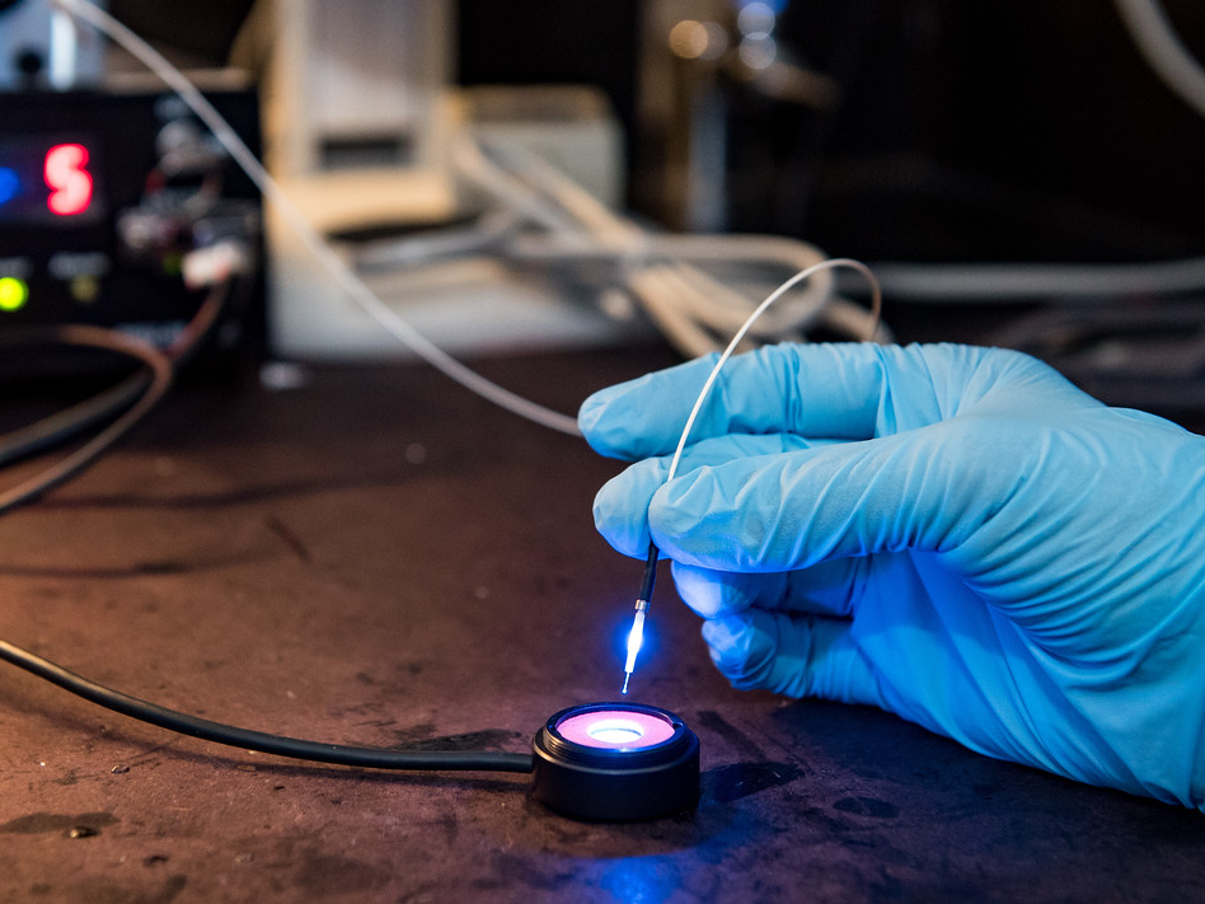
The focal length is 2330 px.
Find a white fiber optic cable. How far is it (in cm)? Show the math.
Pixel: (692, 424)
Endpoints: (622, 692), (817, 261)
Apparent size = √((817 - 622)² + (692 - 261)²) = 473 px
Physical size ≈ 11.2 cm
Distance from the camera = focal length × physical size / apparent size = 2330 × 11.2 / 473 = 55.2 cm
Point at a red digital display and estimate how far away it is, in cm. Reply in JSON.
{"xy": [1, 182], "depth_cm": 79.9}
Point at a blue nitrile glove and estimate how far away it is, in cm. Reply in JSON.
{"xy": [984, 558], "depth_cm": 52.8}
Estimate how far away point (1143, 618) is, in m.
0.524
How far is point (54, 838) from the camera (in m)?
0.519
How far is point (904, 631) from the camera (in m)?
0.568
